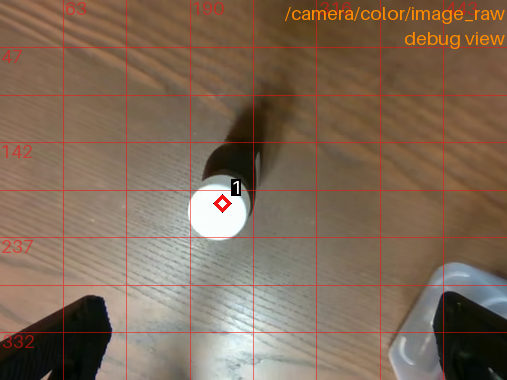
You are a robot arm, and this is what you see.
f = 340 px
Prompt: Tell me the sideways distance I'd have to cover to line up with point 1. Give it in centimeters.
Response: 1.9 centimeters to the left

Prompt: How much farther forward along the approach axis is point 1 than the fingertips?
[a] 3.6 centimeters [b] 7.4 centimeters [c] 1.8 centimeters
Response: b

